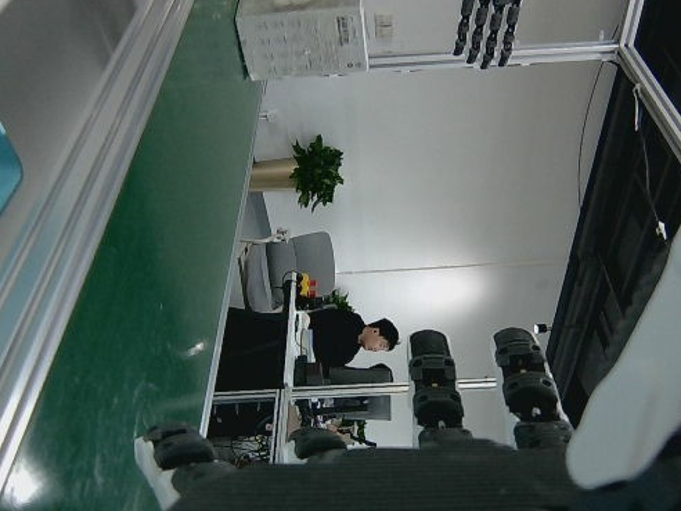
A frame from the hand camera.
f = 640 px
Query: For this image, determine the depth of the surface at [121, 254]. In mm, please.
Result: 469
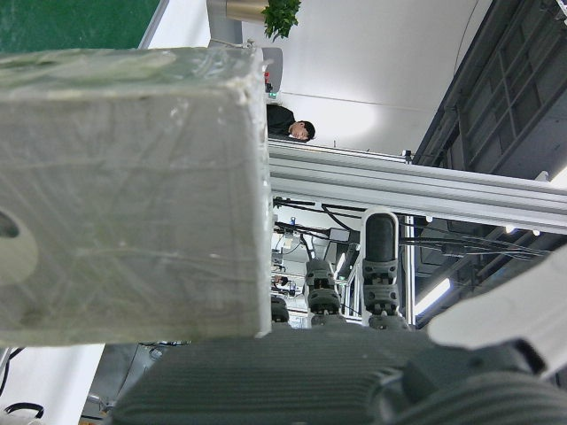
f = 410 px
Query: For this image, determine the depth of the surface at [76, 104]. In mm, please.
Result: 155
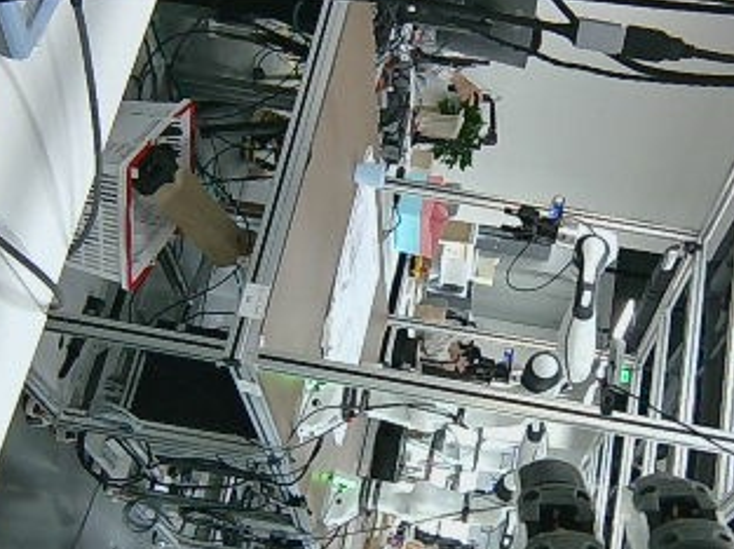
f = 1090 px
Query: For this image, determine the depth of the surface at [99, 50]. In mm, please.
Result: 1278
